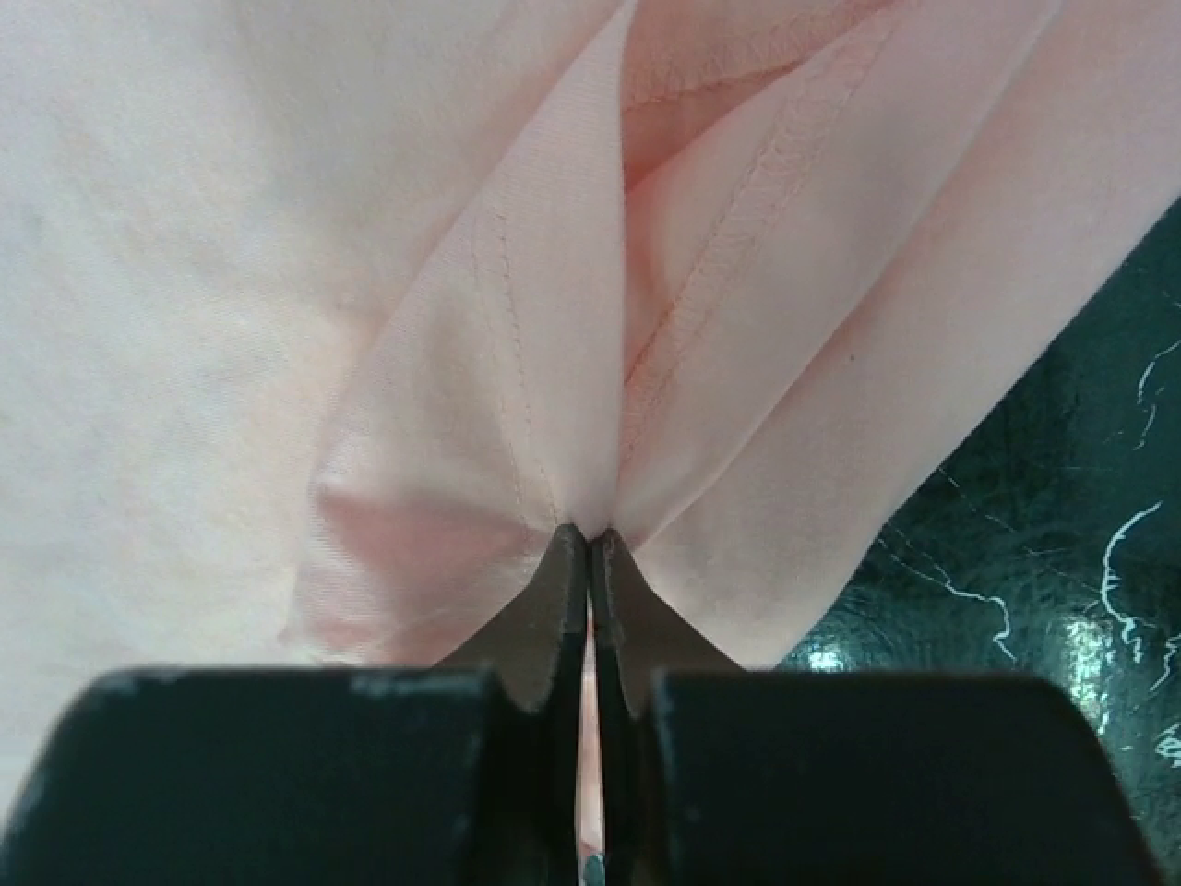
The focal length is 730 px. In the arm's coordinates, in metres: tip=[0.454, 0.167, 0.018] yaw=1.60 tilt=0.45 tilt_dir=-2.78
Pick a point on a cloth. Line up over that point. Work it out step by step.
Cloth: pixel (388, 287)
Going straight down, the gripper lands at: (594, 528)
Gap right in the picture: about -0.037 m
Gap up in the picture: about 0.052 m
Picture right, in the arm's axes = (cos(yaw), sin(yaw)) = (cos(1.60), sin(1.60)) = (-0.029, 1.000)
Picture up, in the arm's axes = (-sin(yaw), cos(yaw)) = (-1.000, -0.029)
Move = gap right * picture right + gap up * picture up = -0.037 * (-0.029, 1.000) + 0.052 * (-1.000, -0.029) = (-0.051, -0.039) m
Target = tip + move = (0.454, 0.167) + (-0.051, -0.039) = (0.403, 0.128) m
Length of the move = sqrt((-0.051)^2 + (-0.039)^2) = 0.064 m
Lined up to begin with (within 0.02 m)? 0.064 >= 0.02, so no
